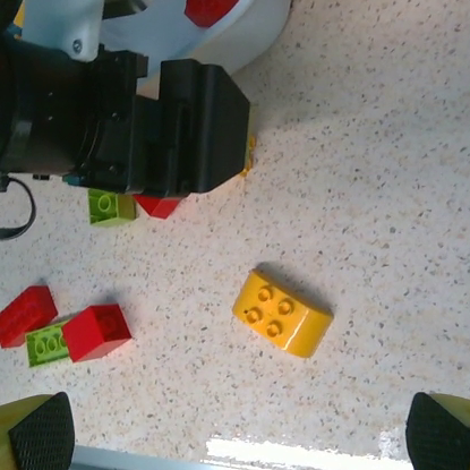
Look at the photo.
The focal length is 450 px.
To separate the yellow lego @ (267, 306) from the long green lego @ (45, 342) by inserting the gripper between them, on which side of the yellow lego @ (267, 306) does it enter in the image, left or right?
Left.
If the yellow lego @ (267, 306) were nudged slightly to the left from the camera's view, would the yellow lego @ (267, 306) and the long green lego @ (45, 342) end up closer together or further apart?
Closer together.
